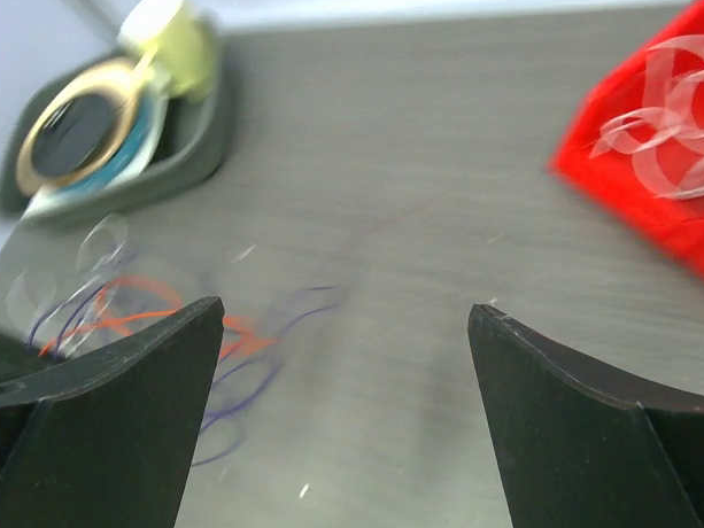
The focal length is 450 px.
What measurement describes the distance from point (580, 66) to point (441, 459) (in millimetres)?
377

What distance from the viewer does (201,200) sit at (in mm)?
536

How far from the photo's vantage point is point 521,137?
0.415 metres

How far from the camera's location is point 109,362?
9.1 centimetres

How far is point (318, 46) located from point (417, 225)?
30.5cm

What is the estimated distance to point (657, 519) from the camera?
2.52 inches

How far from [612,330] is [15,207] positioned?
70.8 centimetres

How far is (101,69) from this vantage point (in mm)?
608

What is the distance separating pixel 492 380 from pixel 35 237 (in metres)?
0.703

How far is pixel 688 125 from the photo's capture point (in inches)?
14.00

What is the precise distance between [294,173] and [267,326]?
0.572ft

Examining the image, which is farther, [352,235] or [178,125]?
[178,125]

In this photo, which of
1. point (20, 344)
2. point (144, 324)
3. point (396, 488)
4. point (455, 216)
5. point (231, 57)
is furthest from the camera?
point (231, 57)

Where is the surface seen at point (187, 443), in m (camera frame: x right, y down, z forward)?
(-0.044, 0.048, 0.121)

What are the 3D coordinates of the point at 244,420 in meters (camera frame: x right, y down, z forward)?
(-0.097, 0.141, 0.403)

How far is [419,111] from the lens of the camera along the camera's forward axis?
47.1 cm

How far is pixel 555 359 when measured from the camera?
9.5 cm

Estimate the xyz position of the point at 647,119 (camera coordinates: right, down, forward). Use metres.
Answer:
(0.238, -0.116, 0.358)

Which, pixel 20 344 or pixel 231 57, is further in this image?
pixel 231 57

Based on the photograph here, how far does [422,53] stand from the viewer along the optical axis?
1.648ft

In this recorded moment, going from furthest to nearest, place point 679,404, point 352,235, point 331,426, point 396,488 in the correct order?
point 352,235 > point 331,426 > point 396,488 > point 679,404

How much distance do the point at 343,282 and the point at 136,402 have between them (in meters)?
0.333

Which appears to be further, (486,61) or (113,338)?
(113,338)
